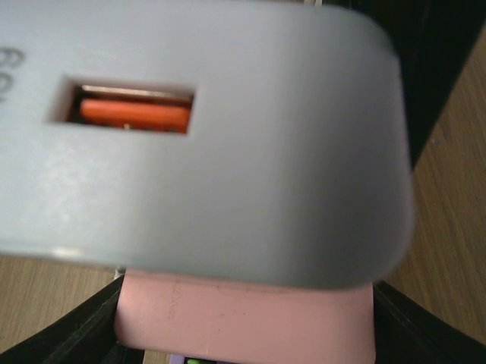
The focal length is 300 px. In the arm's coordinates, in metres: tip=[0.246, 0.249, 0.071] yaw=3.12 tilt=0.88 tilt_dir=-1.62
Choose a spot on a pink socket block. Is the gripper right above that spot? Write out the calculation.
Pink socket block: at (243, 318)
Where the gripper would land: (245, 285)
Offset right in the image ≈ -0.001 m
Offset up in the image ≈ -0.010 m
Image right, in the arm's axes = (cos(yaw), sin(yaw)) = (cos(3.12), sin(3.12)) = (-1.000, 0.022)
Image up, in the arm's axes = (-sin(yaw), cos(yaw)) = (-0.022, -1.000)
Move = offset right * image right + offset up * image up = -0.001 * (-1.000, 0.022) + (-0.010) * (-0.022, -1.000) = (0.001, 0.010) m
Goal = tip + move = (0.246, 0.249) + (0.001, 0.010) = (0.247, 0.259) m
Length of the move = sqrt(0.001^2 + 0.010^2) = 0.010 m
Lined up (within 0.02 m)? 0.010 < 0.02, so yes
